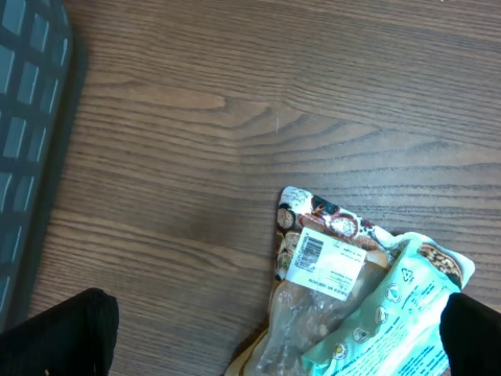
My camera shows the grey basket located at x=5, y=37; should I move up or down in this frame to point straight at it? up
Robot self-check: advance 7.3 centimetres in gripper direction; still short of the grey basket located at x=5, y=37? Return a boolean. true
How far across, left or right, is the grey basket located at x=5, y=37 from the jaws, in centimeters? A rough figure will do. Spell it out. left by fifteen centimetres
